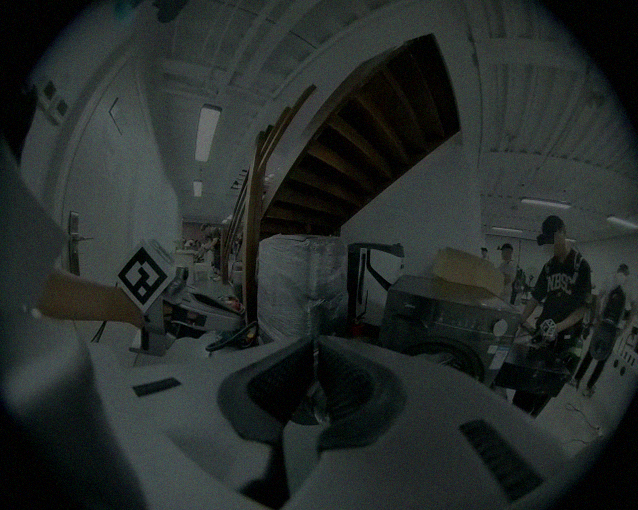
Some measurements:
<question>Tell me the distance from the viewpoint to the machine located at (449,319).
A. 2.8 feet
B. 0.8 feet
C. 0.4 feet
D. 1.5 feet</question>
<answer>D. 1.5 feet</answer>
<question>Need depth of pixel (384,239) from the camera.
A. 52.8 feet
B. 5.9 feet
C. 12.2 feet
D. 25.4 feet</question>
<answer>B. 5.9 feet</answer>
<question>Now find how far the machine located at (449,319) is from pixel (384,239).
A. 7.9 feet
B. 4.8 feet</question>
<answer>B. 4.8 feet</answer>
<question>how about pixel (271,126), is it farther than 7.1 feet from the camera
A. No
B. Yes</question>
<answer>A. No</answer>
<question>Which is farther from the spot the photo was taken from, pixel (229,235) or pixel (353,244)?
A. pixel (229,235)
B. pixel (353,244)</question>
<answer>A. pixel (229,235)</answer>
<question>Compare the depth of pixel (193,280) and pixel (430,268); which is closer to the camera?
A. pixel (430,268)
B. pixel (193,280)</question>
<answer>A. pixel (430,268)</answer>
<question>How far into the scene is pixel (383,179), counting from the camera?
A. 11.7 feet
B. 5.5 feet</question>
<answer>B. 5.5 feet</answer>
